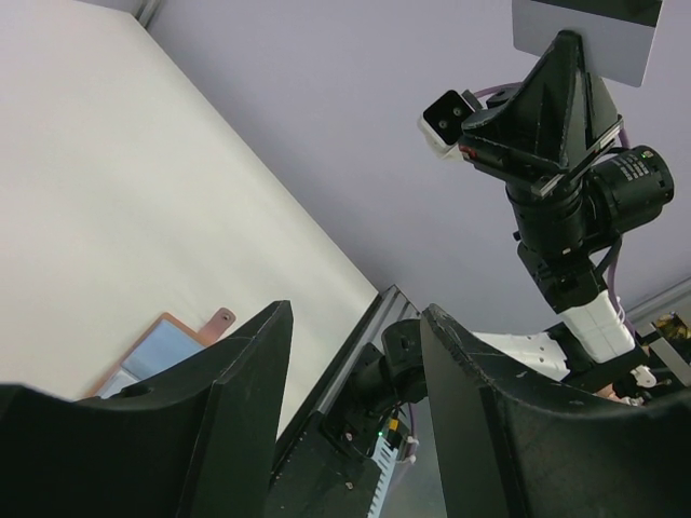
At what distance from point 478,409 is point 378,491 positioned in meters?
0.489

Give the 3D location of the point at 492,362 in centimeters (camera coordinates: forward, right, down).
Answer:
(9.2, 3.1, 2.2)

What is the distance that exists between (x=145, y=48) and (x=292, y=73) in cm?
26.6

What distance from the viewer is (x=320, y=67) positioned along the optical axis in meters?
0.762

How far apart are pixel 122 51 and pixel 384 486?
2.547 feet

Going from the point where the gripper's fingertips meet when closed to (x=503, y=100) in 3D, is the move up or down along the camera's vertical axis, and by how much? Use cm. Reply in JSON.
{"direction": "up", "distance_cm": 14.3}

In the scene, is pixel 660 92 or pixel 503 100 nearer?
pixel 503 100

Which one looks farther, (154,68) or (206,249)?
(154,68)

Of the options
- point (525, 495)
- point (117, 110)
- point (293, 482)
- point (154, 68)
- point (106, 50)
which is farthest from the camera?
point (154, 68)

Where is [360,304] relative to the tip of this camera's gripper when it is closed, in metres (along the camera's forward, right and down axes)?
(0.588, 0.015, 0.059)

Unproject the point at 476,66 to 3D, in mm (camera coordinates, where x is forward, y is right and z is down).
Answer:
(684, 205, -316)

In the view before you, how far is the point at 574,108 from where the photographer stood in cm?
25.8

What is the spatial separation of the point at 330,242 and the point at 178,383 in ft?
2.377

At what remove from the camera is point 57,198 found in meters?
0.441

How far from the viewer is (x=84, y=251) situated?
42.5 centimetres

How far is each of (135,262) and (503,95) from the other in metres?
0.403

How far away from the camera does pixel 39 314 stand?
0.359m

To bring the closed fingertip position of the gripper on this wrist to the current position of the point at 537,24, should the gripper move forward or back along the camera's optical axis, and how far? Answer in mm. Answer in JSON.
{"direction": "forward", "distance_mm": 99}

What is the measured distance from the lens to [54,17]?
62.3 cm

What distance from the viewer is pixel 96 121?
0.552 m

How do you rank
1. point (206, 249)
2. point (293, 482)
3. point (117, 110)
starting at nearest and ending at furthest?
point (293, 482)
point (206, 249)
point (117, 110)

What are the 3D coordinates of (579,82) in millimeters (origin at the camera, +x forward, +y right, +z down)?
(250, 137, -106)

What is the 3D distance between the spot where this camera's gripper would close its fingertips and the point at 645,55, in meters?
0.201

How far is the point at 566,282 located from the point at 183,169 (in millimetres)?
525

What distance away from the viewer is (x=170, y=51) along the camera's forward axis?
0.842 metres

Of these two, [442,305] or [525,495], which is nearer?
[525,495]

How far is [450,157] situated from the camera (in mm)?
388
